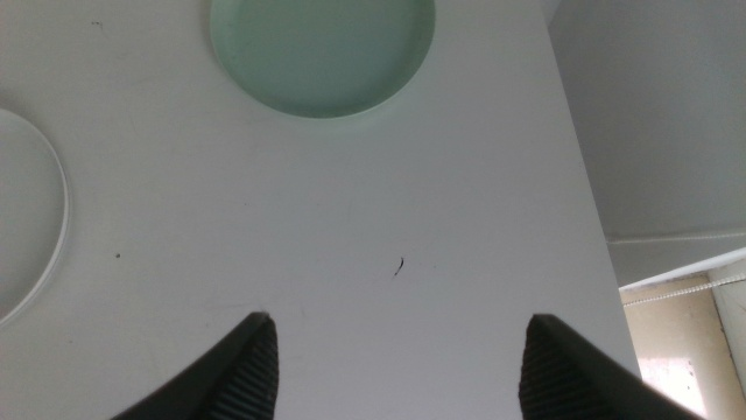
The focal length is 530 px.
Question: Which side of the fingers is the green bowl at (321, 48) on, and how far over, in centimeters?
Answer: 5.2 centimeters left

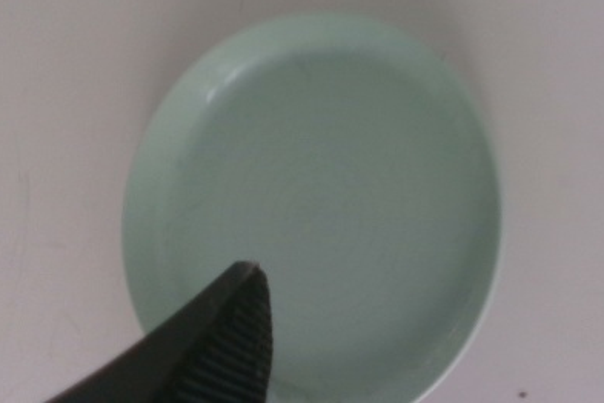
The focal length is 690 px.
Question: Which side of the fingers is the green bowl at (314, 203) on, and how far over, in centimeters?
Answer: 5.0 centimeters left

